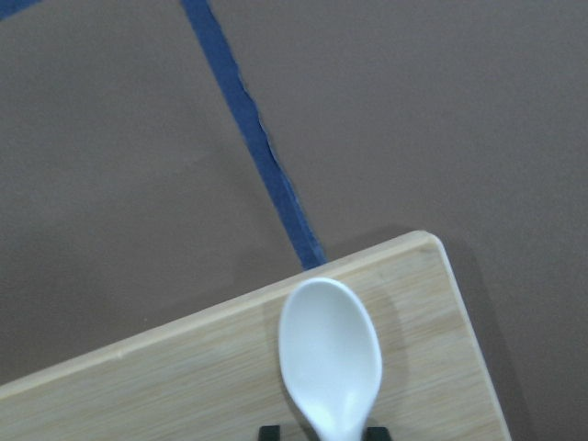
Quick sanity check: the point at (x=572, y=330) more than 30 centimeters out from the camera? no
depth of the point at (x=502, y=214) 16.2 centimeters
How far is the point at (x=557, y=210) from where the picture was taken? 16.1 centimeters
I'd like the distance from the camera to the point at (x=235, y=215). 16.2 centimeters
